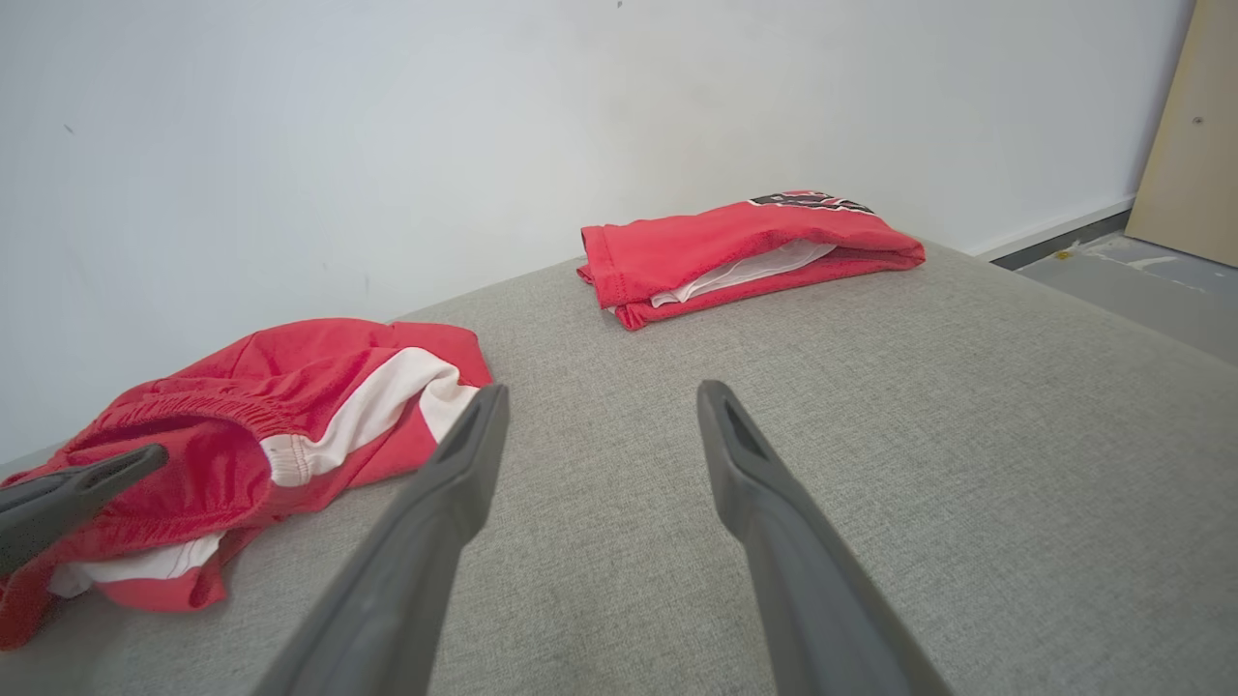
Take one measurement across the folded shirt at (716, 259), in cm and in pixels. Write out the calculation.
Real size ≈ 20.2 cm
Opposite edges: (587, 282), (893, 229)
Apparent size = √((893 - 587)² + (282 - 229)²) = 311 px
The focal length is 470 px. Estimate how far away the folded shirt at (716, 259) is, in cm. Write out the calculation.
Distance from the camera = focal length × real size / apparent size = 470 × 20.2 / 311 = 30.5 cm
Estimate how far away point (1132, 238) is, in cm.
79.9
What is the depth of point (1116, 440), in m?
0.171
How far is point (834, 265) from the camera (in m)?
0.306
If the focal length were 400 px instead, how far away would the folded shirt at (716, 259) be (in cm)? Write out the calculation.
Distance from the camera = focal length × real size / apparent size = 400 × 20.2 / 311 = 26.0 cm
